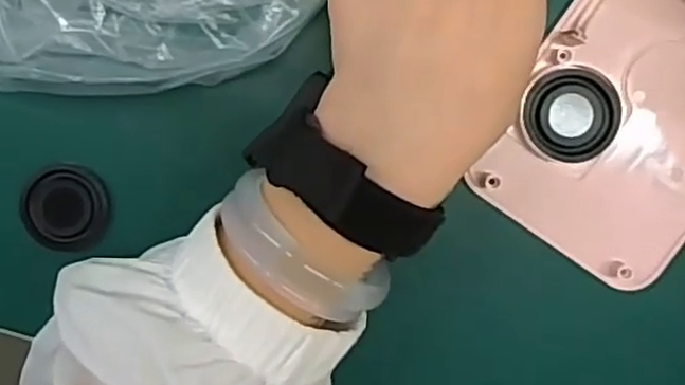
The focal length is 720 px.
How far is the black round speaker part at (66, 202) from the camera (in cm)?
32.2
